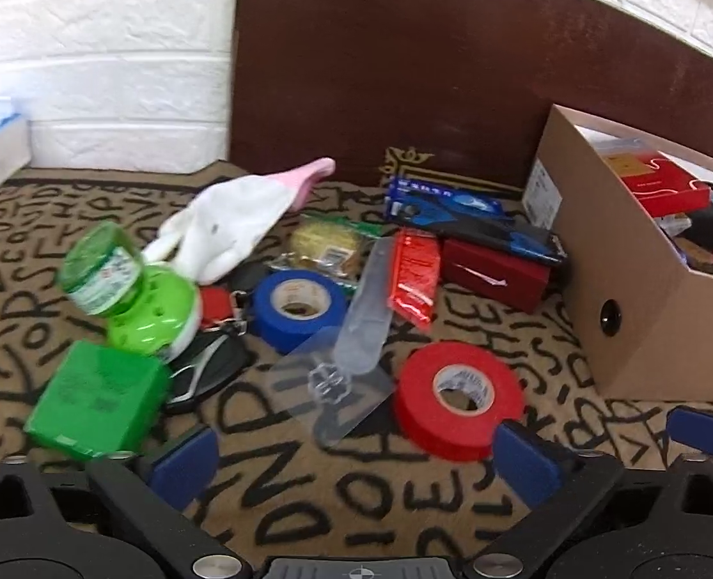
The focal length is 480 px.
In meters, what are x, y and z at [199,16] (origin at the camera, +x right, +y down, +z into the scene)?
(-0.149, -0.263, 0.387)

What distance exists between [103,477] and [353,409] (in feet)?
0.62

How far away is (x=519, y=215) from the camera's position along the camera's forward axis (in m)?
0.47

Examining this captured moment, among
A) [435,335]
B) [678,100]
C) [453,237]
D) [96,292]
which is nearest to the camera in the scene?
[96,292]

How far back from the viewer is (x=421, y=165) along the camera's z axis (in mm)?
478

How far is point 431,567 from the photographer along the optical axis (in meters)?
0.06

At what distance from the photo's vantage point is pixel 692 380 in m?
0.29

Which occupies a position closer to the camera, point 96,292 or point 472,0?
point 96,292

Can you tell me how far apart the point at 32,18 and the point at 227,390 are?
1.466 feet

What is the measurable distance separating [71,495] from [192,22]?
17.46 inches

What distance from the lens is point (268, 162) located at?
473 millimetres

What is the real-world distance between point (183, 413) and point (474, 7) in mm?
408

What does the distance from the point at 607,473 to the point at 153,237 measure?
0.35 m

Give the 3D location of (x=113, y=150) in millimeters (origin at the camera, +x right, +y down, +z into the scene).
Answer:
(-267, -156, 463)

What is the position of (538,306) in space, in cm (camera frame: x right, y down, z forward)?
(14.6, 1.2, 36.3)

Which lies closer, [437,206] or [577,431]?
[577,431]

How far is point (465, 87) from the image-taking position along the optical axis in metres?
0.43

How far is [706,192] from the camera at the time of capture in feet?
1.00

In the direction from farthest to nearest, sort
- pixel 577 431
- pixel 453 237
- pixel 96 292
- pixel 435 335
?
1. pixel 453 237
2. pixel 435 335
3. pixel 577 431
4. pixel 96 292

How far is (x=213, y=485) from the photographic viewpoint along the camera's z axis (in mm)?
212

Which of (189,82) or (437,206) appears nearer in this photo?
(437,206)

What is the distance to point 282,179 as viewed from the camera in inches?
13.86

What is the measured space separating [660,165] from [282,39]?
1.177 ft
